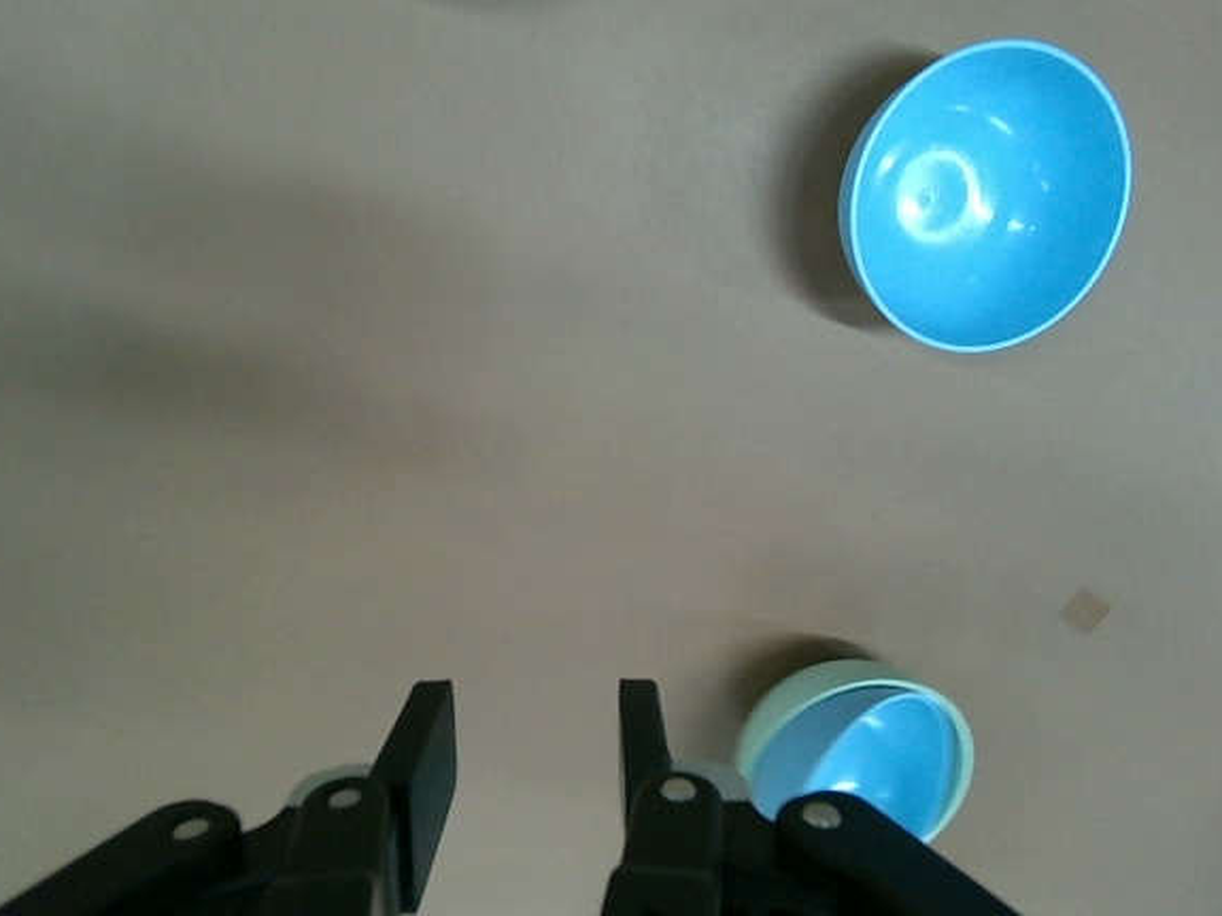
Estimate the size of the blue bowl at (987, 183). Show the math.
True span ≈ 13.0 cm
Edges: (892, 97), (1087, 293)
Apparent span = sqrt((1087 - 892)^2 + (293 - 97)^2) = 276 px
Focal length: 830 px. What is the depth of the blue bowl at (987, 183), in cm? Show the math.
Depth = focal length * true span / apparent span = 830 * 13.0 / 276 = 39.1 cm
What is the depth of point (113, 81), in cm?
34.7
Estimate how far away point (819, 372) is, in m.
0.434
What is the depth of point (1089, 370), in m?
0.457
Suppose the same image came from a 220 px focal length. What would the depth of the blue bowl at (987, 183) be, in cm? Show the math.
Depth = focal length * true span / apparent span = 220 * 13.0 / 276 = 10.4 cm
